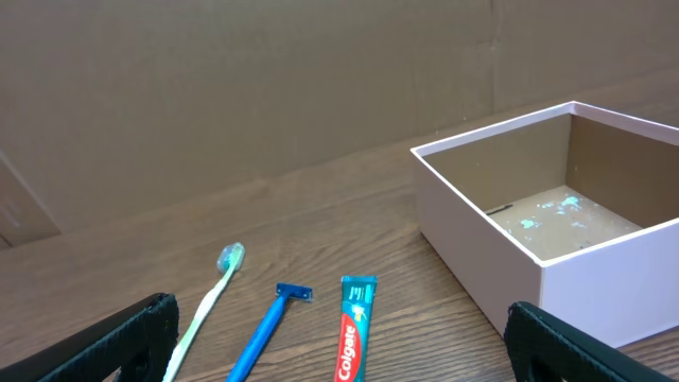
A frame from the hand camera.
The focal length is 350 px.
Give me the side offset to the toothbrush at (229, 260), measured from the fingertips.
13.3 cm to the left
What is the depth gap between the gripper fingertips and the box at (547, 187), along the approach direction only?
29.5 cm
The box at (547, 187) sits on which side of the fingers, left or right?
right
sideways move needed to align with the teal toothpaste tube at (359, 285)?
1.8 cm to the right
